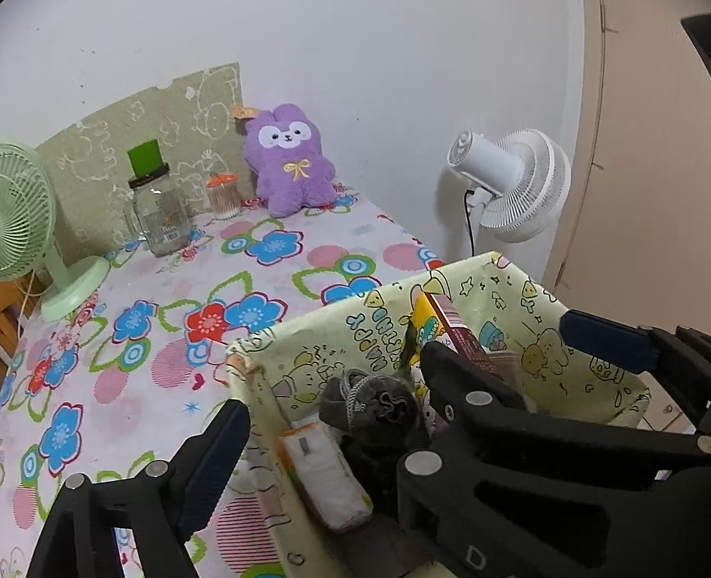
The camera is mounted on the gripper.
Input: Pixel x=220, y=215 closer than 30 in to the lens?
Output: Yes.
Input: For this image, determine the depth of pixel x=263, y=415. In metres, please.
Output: 0.150 m, roughly.
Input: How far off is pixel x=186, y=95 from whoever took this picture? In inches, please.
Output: Depth: 17.6 in.
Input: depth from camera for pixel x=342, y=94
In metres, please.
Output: Roughly 0.571 m.
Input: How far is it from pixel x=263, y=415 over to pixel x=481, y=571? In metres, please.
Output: It comes to 0.132 m.
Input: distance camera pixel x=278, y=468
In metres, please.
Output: I'd estimate 0.121 m.
